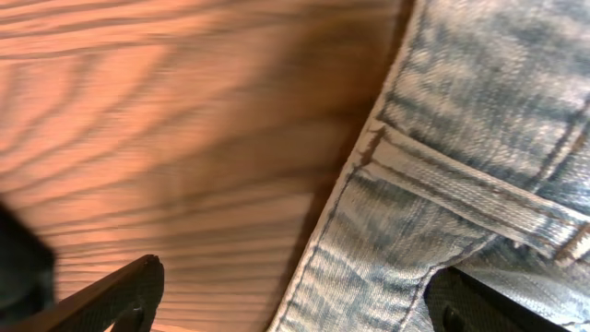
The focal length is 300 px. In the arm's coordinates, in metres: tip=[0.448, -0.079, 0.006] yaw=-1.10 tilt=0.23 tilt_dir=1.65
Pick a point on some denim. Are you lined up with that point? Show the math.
Denim: at (462, 194)
Spot straight below the gripper: (301, 247)
Gap right in the picture ≈ 0.048 m
Gap up in the picture ≈ 0.027 m
Picture right, in the arm's axes = (cos(yaw), sin(yaw)) = (cos(-1.10), sin(-1.10)) = (0.454, -0.891)
Picture up, in the arm's axes = (-sin(yaw), cos(yaw)) = (0.891, 0.454)
Move = gap right × picture right + gap up × picture up = 0.048 × (0.454, -0.891) + 0.027 × (0.891, 0.454) = (0.046, -0.031) m
New position = tip + move = (0.448, -0.079) + (0.046, -0.031) = (0.494, -0.110) m
Distance to move = √(0.046² + (-0.031)²) = 0.055 m
Lined up (within 0.02 m)? 0.055 ≥ 0.02, so no
